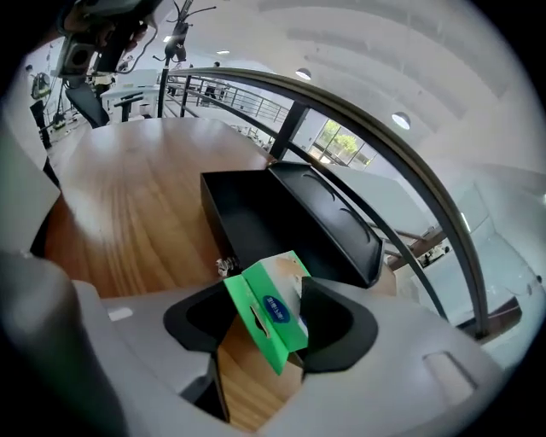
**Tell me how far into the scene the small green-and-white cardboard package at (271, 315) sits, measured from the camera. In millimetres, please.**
76 millimetres

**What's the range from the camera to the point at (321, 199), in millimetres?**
226 millimetres

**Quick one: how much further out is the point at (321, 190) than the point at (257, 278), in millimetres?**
163 millimetres

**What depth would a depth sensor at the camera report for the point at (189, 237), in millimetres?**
155 millimetres

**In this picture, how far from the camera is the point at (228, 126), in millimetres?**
520 millimetres

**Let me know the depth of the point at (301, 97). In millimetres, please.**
352 millimetres

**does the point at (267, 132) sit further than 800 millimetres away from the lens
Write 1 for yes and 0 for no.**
0

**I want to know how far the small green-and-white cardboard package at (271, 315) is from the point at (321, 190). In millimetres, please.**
231 millimetres

